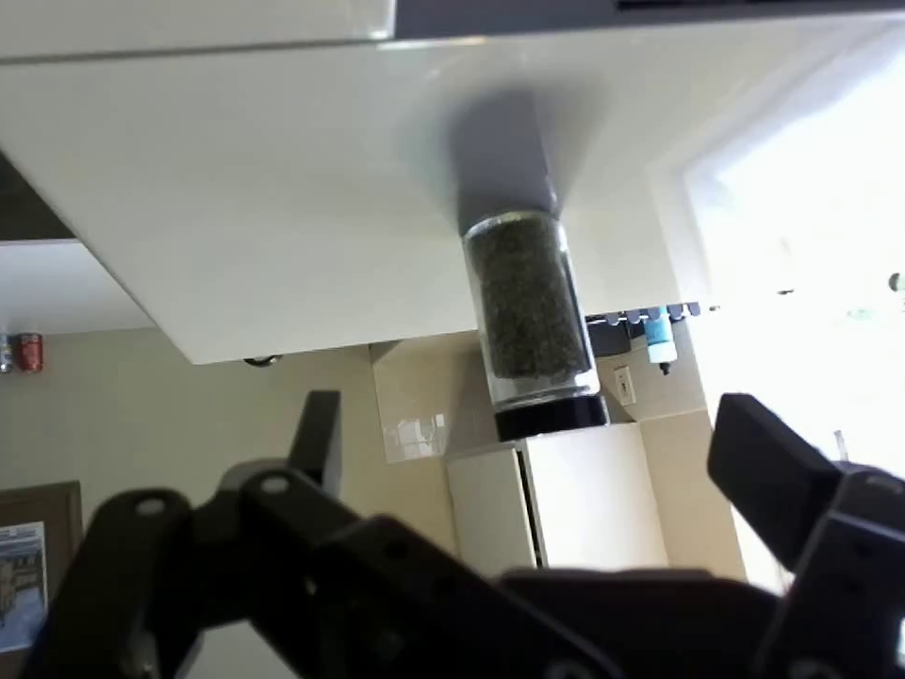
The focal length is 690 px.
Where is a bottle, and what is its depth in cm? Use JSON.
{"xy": [526, 296], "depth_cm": 26.6}
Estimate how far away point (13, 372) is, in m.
2.209
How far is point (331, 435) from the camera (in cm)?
13.5
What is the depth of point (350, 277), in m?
0.324
